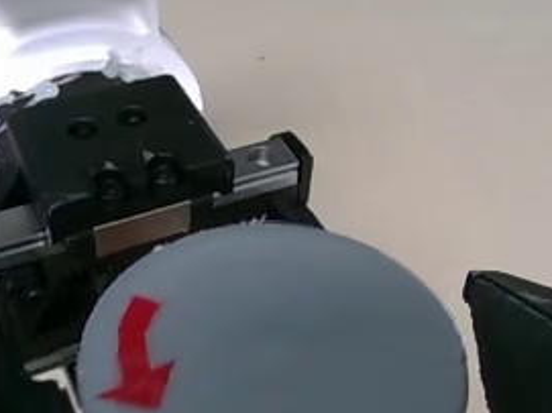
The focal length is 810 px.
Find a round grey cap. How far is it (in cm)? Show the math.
Pixel: (276, 377)
Edges: (80, 393), (465, 393)
Size in pixels = 465 - 80 = 385 px
True size ≈ 5.3 cm
Distance = focal length · true size / size in pixels = 810 · 5.3 / 385 = 11.2 cm
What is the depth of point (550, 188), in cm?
40.8
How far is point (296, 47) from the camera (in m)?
0.52
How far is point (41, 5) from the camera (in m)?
0.18
